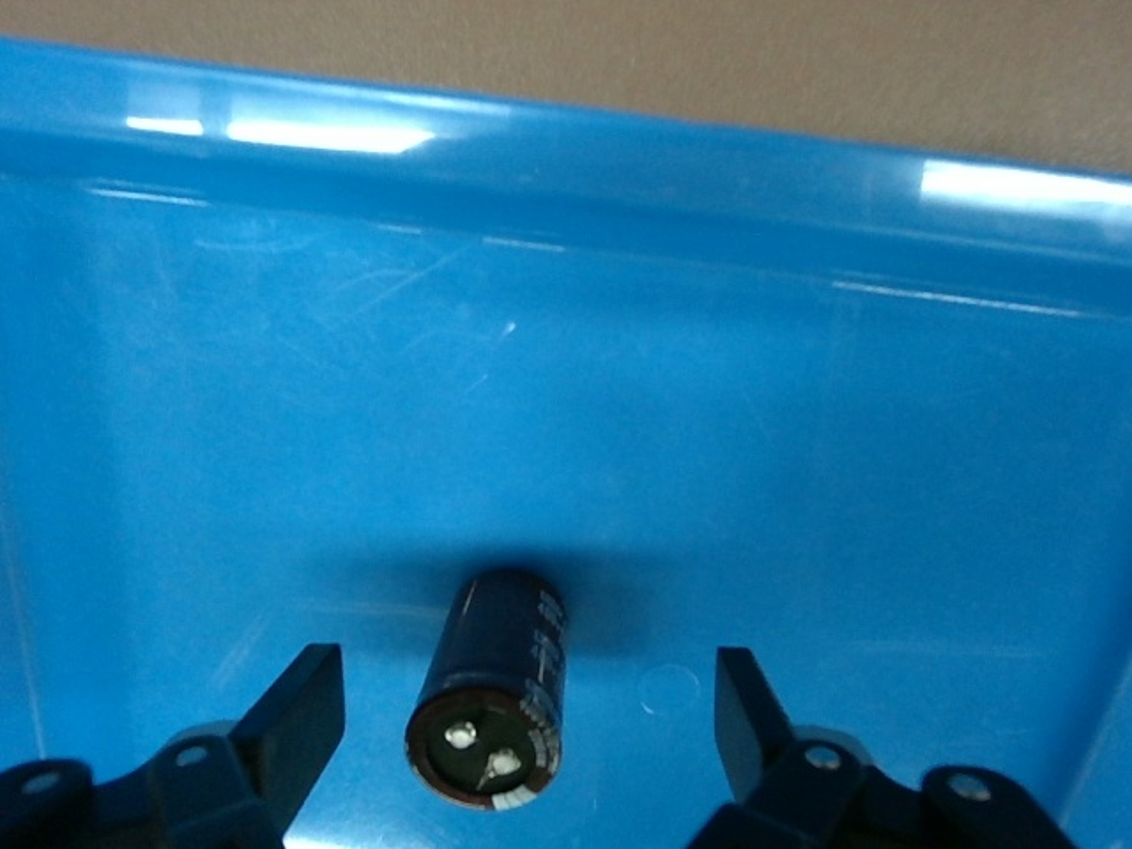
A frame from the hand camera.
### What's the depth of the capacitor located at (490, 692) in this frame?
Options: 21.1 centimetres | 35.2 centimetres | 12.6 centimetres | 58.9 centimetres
12.6 centimetres

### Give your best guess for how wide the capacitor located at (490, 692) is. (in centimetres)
2.8 centimetres

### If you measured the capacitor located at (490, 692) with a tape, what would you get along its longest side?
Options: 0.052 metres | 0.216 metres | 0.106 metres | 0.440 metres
0.052 metres

